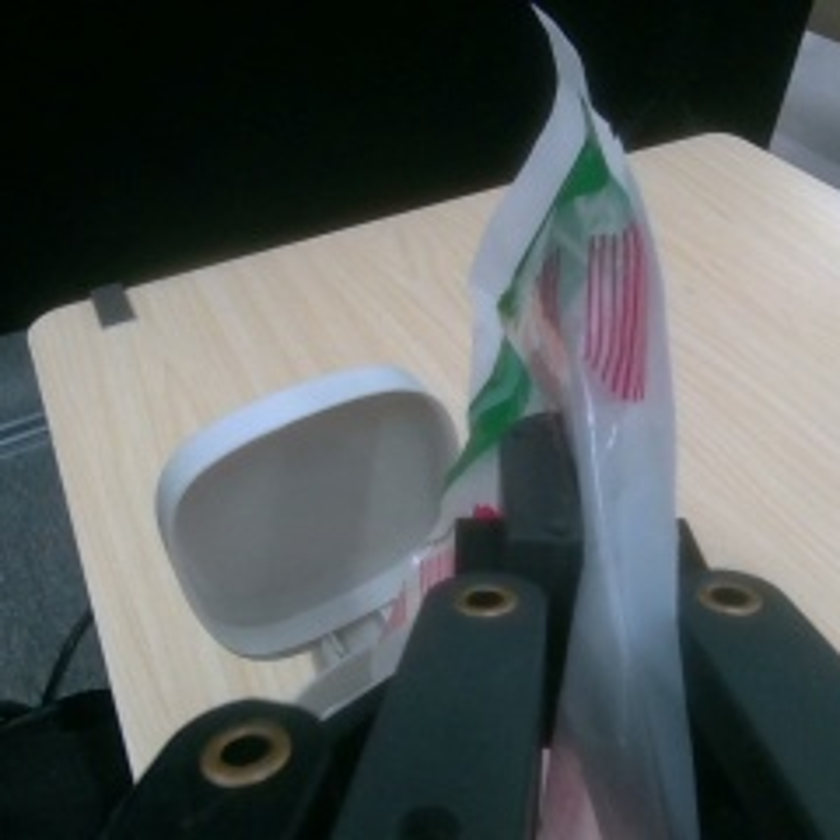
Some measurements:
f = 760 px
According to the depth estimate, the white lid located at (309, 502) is 180 millimetres from the camera.
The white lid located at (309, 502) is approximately 73 millimetres in width.
